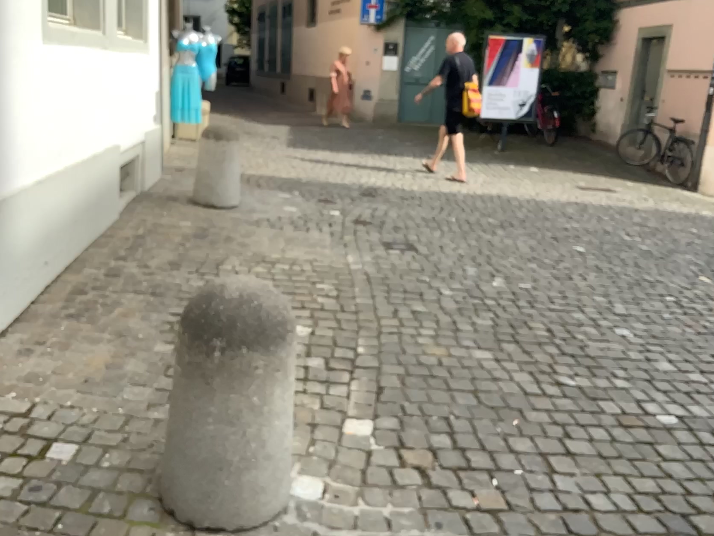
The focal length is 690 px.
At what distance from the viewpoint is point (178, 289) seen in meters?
3.78

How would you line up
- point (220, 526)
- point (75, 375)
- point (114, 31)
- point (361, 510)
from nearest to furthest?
point (220, 526), point (361, 510), point (75, 375), point (114, 31)

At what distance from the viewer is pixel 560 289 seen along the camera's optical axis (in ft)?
15.1

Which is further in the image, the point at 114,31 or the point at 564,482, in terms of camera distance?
the point at 114,31

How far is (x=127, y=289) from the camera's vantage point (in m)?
3.67

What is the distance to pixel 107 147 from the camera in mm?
4558

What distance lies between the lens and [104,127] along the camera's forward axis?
14.5ft

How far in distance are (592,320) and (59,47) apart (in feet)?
10.9

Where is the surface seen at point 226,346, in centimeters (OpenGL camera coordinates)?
(-35, -21, -184)

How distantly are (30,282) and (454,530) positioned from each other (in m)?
2.27

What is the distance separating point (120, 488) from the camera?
2.07 m

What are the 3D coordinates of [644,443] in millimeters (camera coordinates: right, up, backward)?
(1124, -686, -2747)

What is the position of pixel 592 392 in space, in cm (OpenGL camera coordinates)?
(106, -56, -314)

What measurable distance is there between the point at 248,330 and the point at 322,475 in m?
0.70

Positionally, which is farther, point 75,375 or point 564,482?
point 75,375

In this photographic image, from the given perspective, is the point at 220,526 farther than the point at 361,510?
No

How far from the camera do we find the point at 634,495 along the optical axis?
2.39m

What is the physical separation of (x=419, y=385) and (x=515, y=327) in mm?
1016

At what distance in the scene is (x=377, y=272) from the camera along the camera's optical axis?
14.6ft

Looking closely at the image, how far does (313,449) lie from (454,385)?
839 millimetres

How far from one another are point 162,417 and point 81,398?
1.06 feet

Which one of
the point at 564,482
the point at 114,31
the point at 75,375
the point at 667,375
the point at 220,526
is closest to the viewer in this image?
the point at 220,526

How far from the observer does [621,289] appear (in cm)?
482
